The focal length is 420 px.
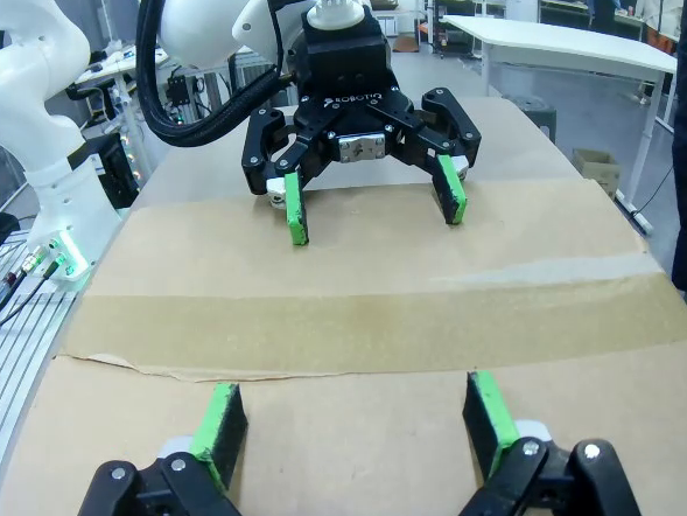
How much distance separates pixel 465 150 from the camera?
10.02 inches

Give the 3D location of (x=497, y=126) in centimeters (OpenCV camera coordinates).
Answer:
(24.0, -20.5, 60.7)

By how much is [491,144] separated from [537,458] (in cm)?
54.4

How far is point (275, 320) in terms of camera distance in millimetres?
200

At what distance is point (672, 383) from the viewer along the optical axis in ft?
0.43

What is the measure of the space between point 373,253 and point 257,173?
0.09 metres

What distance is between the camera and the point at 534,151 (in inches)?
21.36

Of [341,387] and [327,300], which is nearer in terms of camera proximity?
[341,387]

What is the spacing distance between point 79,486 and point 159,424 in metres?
0.04

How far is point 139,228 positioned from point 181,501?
22.6 cm

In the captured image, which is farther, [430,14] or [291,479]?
[430,14]

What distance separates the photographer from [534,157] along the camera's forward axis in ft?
1.73

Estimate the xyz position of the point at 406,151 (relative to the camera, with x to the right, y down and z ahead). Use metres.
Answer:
(0.042, -0.071, 0.273)

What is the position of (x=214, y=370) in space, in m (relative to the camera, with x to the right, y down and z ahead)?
(-0.052, 0.046, 0.161)

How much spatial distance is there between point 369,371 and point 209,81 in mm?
2163

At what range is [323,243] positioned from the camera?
24.1 cm

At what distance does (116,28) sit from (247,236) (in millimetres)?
4461

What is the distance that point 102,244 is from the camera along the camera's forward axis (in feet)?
1.96

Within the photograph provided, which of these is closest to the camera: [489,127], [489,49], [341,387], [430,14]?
[341,387]

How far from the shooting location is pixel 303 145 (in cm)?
25.0

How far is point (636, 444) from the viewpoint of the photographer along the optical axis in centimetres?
11.6

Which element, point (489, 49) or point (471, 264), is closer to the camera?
point (471, 264)

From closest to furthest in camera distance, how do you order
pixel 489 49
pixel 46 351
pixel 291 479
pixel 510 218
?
pixel 291 479, pixel 510 218, pixel 46 351, pixel 489 49
